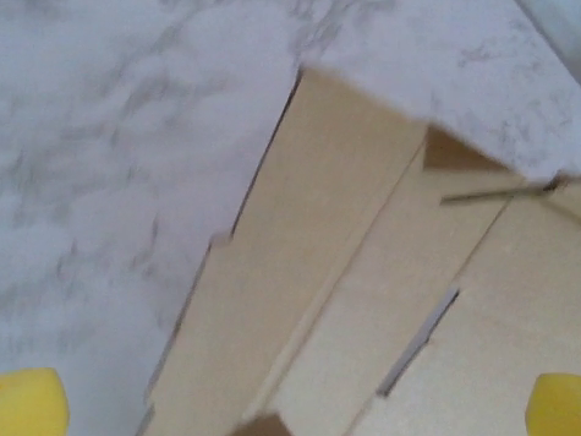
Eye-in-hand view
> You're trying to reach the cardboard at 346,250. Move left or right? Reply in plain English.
Going by the photo, right.
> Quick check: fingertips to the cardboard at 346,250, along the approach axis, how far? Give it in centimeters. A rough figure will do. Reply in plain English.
The cardboard at 346,250 is 7 centimeters ahead.
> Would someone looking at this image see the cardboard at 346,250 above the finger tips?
Yes.
